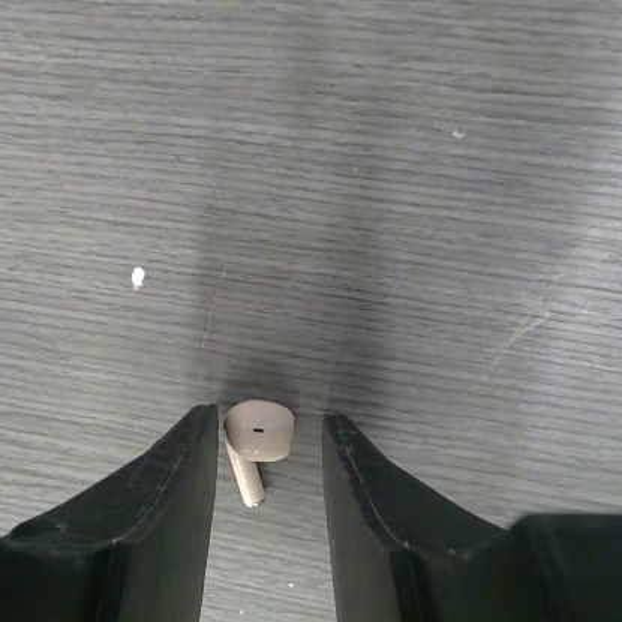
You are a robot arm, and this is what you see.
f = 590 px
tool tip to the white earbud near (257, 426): 3 millimeters.
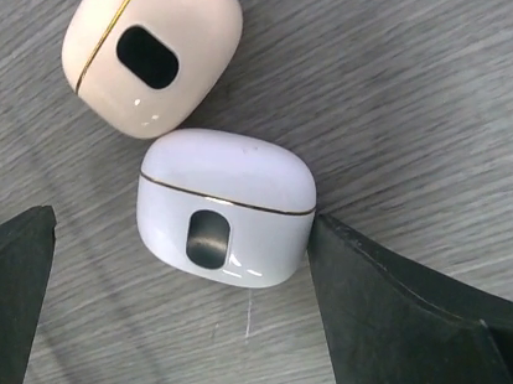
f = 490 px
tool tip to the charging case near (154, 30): 58 millimeters.
